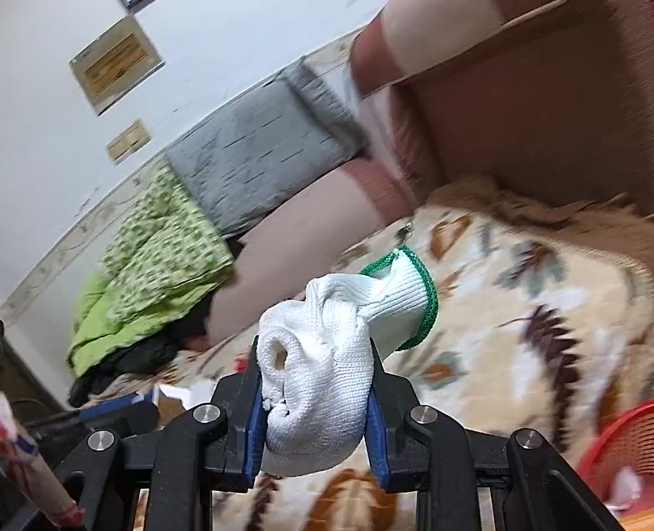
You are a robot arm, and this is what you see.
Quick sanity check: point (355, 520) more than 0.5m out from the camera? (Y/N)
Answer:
N.
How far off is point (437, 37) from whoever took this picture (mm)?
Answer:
561mm.
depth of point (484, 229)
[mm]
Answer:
655mm.
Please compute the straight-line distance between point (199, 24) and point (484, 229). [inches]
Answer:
46.2in.
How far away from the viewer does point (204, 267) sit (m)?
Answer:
0.931m.
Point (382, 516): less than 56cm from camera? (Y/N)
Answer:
Y.
